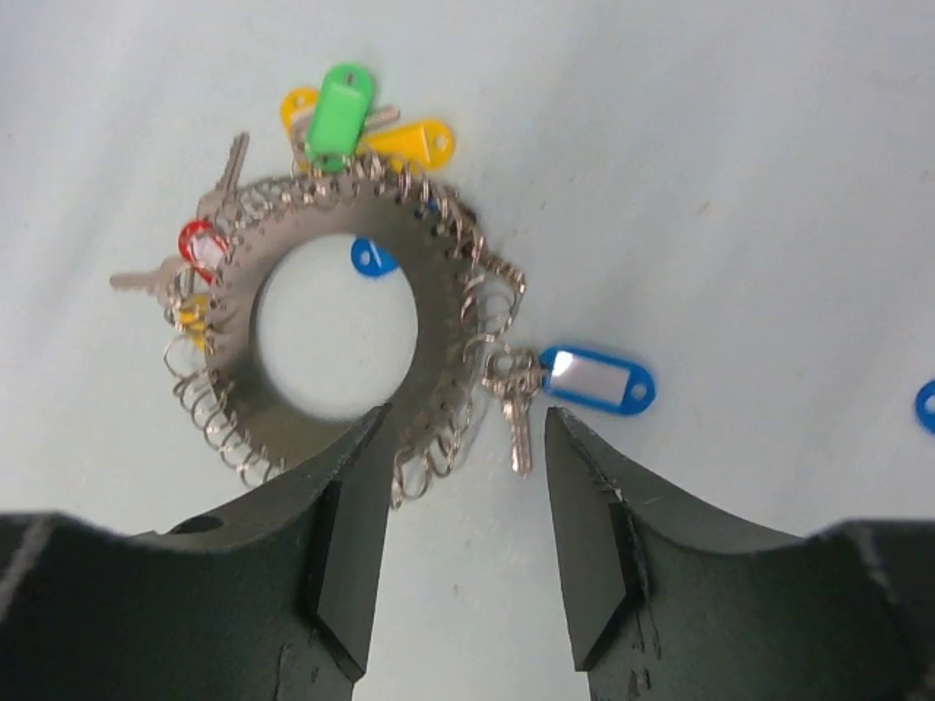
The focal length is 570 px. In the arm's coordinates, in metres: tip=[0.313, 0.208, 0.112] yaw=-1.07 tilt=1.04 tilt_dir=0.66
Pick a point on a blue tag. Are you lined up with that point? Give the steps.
Blue tag: pixel (589, 378)
Where the gripper would land if lowered vertically: (533, 422)
Error right in the picture ~ 0.024 m
Error up in the picture ~ 0.017 m
Picture right, in the arm's axes = (cos(yaw), sin(yaw)) = (cos(-1.07), sin(-1.07)) = (0.480, -0.877)
Picture up, in the arm's axes = (-sin(yaw), cos(yaw)) = (0.877, 0.480)
Move = error right * picture right + error up * picture up = 0.024 * (0.480, -0.877) + 0.017 * (0.877, 0.480) = (0.026, -0.013) m
Target = tip + move = (0.313, 0.208) + (0.026, -0.013) = (0.339, 0.195) m
Length of the move = sqrt(0.026**2 + (-0.013)**2) = 0.029 m
Lined up (within 0.02 m)? 0.029 >= 0.02, so no
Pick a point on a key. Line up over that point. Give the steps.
Key: pixel (212, 203)
Where the gripper would land if lowered vertically: (533, 422)
Error right in the picture ~ -0.163 m
Error up in the picture ~ 0.113 m
Picture right, in the arm's axes = (cos(yaw), sin(yaw)) = (cos(-1.07), sin(-1.07)) = (0.480, -0.877)
Picture up, in the arm's axes = (-sin(yaw), cos(yaw)) = (0.877, 0.480)
Move = error right * picture right + error up * picture up = -0.163 * (0.480, -0.877) + 0.113 * (0.877, 0.480) = (0.021, 0.197) m
Target = tip + move = (0.313, 0.208) + (0.021, 0.197) = (0.334, 0.405) m
Length of the move = sqrt(0.021**2 + 0.197**2) = 0.198 m
Lined up already (within 0.02 m)? 0.198 >= 0.02, so no
